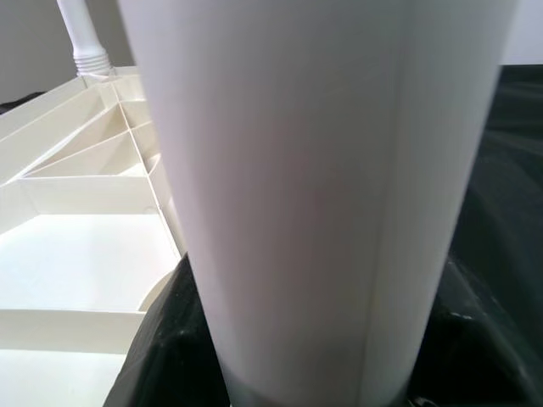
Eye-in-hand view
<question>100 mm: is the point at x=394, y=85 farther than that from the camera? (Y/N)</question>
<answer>N</answer>
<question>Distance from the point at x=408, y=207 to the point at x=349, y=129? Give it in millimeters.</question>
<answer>15</answer>
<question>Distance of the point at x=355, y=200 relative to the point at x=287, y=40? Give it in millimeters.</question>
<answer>22</answer>
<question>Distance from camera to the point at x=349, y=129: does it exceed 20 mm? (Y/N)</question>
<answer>Y</answer>
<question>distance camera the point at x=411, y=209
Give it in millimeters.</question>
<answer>48</answer>
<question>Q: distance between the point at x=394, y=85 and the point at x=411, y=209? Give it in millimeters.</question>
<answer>18</answer>
